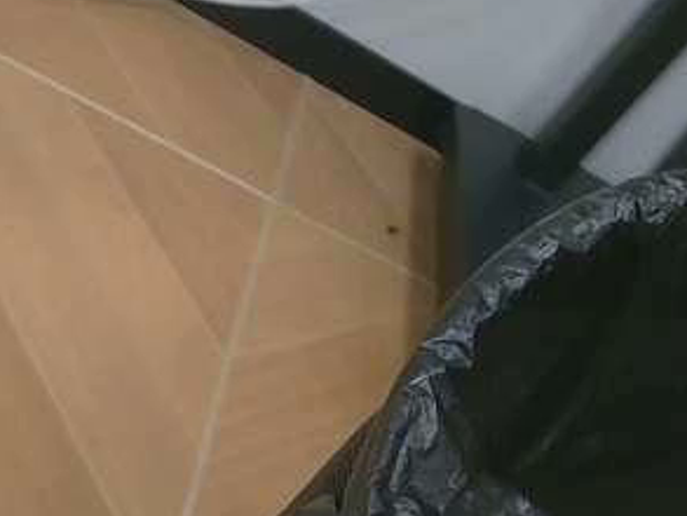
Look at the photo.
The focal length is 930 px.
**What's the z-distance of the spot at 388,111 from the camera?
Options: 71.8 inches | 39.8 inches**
39.8 inches

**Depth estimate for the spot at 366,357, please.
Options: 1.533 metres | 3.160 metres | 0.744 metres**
0.744 metres

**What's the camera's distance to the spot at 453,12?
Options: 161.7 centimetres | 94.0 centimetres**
94.0 centimetres

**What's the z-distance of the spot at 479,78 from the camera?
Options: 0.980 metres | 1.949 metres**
0.980 metres

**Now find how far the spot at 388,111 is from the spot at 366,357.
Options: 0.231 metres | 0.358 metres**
0.358 metres

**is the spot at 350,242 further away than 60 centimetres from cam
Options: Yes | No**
Yes

